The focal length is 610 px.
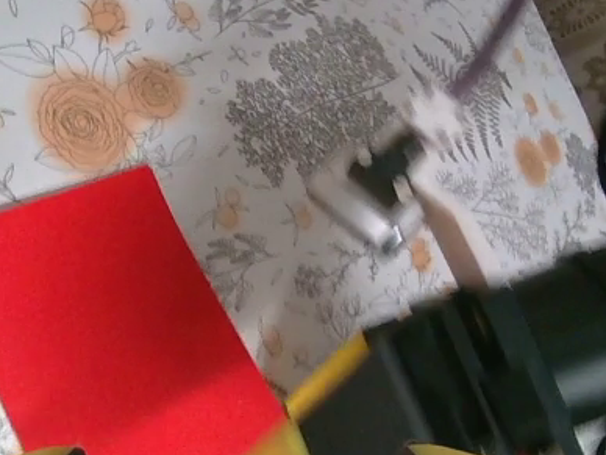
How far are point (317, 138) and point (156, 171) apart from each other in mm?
109

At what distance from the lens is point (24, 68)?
23.9 centimetres

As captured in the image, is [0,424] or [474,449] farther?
[0,424]

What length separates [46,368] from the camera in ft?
0.698

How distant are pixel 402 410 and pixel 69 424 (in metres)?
0.122

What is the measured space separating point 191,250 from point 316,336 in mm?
80

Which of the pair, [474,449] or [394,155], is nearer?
[474,449]

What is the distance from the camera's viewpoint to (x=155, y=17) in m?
0.292

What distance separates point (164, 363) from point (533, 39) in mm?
464

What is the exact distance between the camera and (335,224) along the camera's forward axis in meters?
0.335

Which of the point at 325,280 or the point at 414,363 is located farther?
the point at 325,280

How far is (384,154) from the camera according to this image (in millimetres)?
213

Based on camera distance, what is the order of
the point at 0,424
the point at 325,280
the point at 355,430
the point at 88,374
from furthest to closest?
the point at 325,280
the point at 88,374
the point at 0,424
the point at 355,430

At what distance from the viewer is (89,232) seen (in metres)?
0.239

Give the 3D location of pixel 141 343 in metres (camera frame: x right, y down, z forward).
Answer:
(-0.066, 0.047, 0.241)

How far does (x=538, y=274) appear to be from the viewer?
0.725 ft

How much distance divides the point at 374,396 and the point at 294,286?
13.5 centimetres

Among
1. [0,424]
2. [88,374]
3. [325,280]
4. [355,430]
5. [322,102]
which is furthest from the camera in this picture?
[322,102]

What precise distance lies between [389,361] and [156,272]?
0.120 meters

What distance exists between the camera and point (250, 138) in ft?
1.022

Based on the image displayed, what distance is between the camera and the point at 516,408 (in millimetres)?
175

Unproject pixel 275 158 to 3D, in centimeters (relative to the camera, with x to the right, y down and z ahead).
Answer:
(-1.5, -3.6, 31.9)

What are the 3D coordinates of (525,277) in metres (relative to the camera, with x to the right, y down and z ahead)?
(0.077, 0.018, 0.221)
